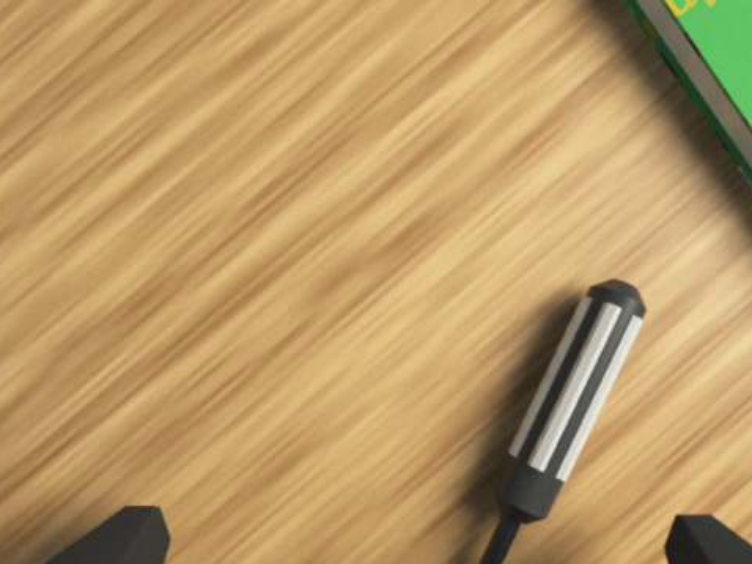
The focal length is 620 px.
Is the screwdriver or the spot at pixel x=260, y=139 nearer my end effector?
the screwdriver

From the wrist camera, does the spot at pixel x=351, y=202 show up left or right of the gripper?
left

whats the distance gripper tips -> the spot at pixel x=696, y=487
approx. 5.6 cm

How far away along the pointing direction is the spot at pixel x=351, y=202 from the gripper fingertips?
approx. 3.9 cm

